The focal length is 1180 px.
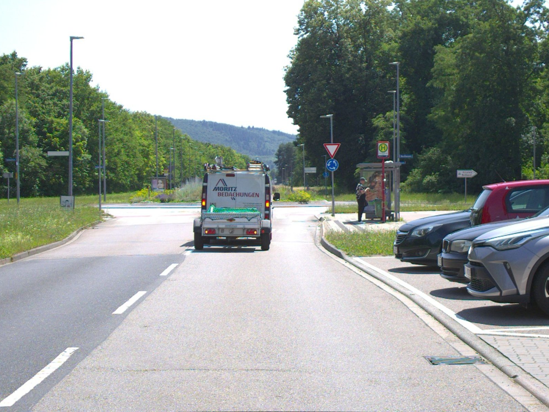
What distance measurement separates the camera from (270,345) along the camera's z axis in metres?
11.4

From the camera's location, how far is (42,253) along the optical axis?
1111 inches

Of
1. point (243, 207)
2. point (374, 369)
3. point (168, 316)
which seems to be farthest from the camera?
point (243, 207)

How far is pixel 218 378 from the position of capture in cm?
947

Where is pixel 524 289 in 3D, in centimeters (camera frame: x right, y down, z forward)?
(266, 88, 1251)

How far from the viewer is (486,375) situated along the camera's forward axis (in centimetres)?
977

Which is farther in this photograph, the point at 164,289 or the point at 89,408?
the point at 164,289

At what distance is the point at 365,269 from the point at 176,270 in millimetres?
3495

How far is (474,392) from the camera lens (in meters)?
8.93

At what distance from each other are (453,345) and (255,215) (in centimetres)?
1556

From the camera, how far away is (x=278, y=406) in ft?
26.9

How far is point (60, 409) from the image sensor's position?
26.9ft

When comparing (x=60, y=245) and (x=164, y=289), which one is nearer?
(x=164, y=289)

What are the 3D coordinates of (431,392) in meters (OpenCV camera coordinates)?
(1.19, 1.40, 8.92)

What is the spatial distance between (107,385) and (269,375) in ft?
4.42

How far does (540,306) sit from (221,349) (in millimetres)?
3617

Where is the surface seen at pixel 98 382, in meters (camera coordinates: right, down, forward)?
(-1.38, 1.38, 9.26)

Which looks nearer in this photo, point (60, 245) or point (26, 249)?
point (26, 249)

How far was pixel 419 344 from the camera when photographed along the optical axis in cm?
1159

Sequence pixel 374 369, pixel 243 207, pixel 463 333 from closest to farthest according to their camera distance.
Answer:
pixel 374 369 → pixel 463 333 → pixel 243 207

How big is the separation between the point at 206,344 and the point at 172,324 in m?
1.84

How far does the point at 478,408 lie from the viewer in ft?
26.8

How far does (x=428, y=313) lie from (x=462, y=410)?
20.4 feet
